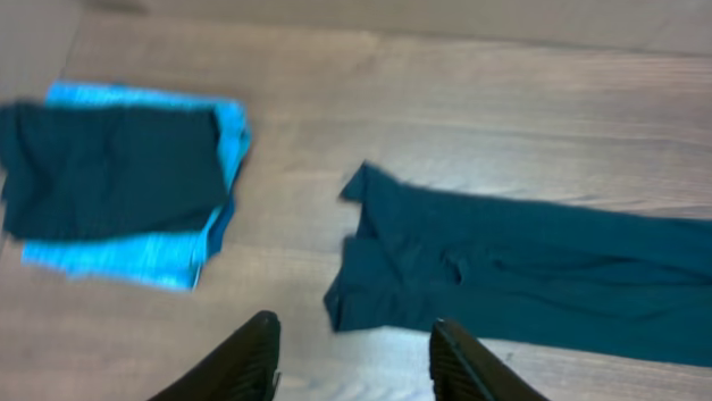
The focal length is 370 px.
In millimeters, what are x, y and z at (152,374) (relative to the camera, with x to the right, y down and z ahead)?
(-265, 227, 479)

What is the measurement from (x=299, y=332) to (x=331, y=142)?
0.902 ft

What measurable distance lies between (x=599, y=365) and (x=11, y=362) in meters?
0.770

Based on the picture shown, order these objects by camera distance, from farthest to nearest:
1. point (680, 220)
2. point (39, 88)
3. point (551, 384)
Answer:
point (39, 88) → point (680, 220) → point (551, 384)

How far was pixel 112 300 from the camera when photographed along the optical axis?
504 mm

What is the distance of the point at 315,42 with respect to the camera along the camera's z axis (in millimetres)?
608

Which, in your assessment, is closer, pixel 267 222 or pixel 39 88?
pixel 267 222

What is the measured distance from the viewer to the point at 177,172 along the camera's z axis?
1.410 ft

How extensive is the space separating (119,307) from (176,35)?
43.8 centimetres

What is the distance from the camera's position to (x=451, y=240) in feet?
1.668

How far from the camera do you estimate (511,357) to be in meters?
0.479

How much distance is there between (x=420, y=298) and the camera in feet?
1.611

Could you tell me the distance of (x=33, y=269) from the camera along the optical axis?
0.517 m

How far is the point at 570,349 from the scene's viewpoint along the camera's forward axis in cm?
47.9

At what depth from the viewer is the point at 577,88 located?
22.86 inches

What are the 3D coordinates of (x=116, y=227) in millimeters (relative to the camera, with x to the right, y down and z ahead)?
(-278, 32, 427)

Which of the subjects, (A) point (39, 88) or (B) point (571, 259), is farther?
(A) point (39, 88)

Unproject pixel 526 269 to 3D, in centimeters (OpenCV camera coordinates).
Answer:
(23.1, 9.4, 49.7)

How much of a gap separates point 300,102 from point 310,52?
92 mm

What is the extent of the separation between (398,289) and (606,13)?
1.659ft

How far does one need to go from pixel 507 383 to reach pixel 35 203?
21.27 inches

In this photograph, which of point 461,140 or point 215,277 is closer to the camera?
point 215,277

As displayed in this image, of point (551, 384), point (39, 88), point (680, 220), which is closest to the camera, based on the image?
point (551, 384)
